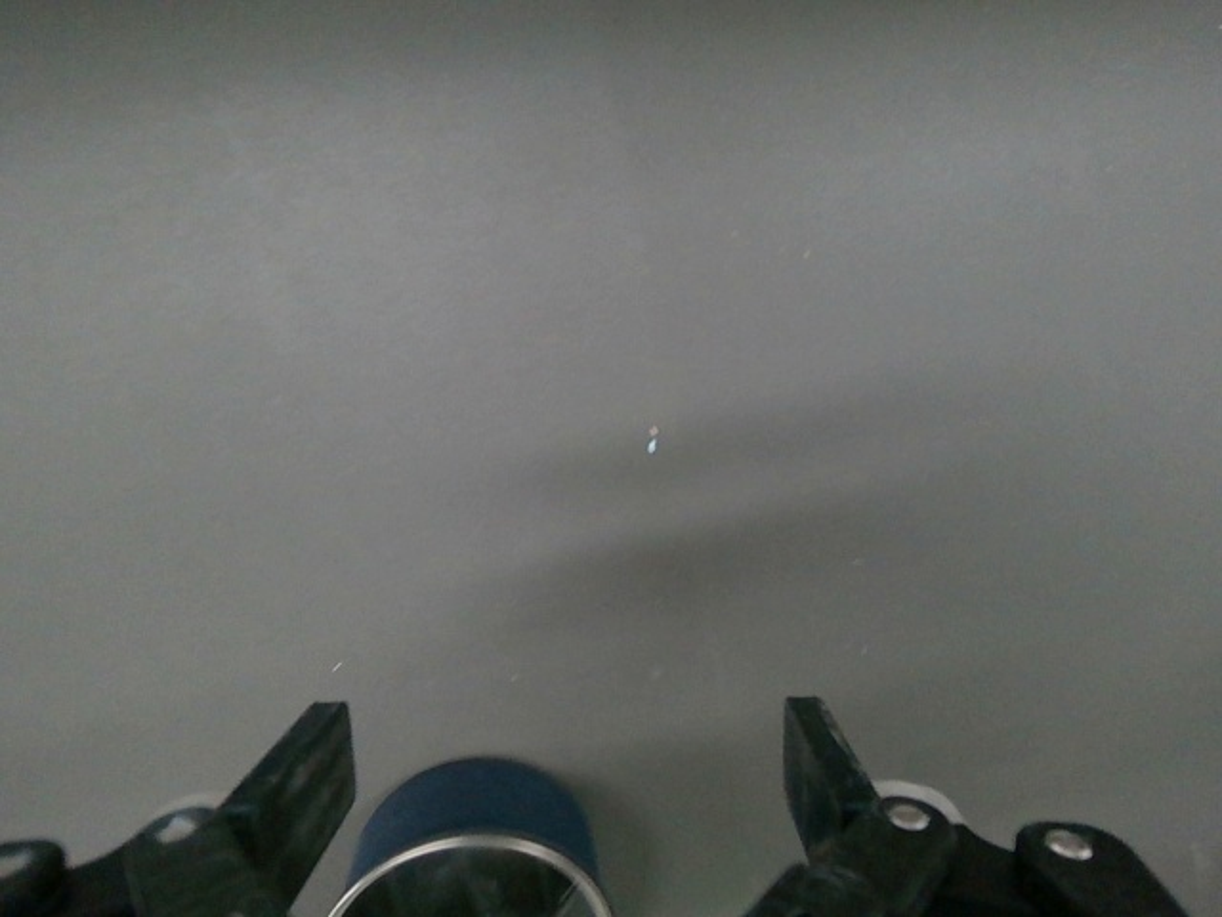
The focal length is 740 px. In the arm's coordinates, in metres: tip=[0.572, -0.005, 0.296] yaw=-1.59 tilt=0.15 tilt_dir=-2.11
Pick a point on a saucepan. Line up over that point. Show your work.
Saucepan: pixel (459, 851)
Where the gripper would land: (537, 491)
Gap right in the picture ~ -0.053 m
Gap up in the picture ~ -0.191 m
Picture right, in the arm's axes = (cos(yaw), sin(yaw)) = (cos(-1.59), sin(-1.59)) = (-0.019, -1.000)
Picture up, in the arm's axes = (-sin(yaw), cos(yaw)) = (1.000, -0.019)
Move = gap right * picture right + gap up * picture up = -0.053 * (-0.019, -1.000) + (-0.191) * (1.000, -0.019) = (-0.190, 0.057) m
Target = tip + move = (0.572, -0.005) + (-0.190, 0.057) = (0.382, 0.052) m
Length of the move = sqrt((-0.190)**2 + 0.057**2) = 0.198 m
Lined up to begin with (within 0.02 m)? 0.198 >= 0.02, so no
